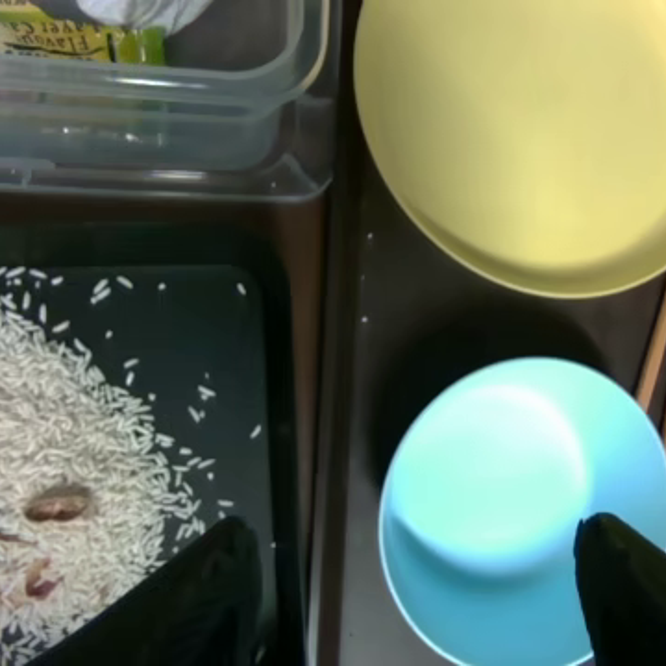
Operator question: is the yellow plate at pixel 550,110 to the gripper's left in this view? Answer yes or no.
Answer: No.
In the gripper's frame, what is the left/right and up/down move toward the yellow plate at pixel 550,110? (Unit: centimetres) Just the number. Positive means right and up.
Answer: [6.4, 4.3]
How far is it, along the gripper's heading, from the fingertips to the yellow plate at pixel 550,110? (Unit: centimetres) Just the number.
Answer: 22.7
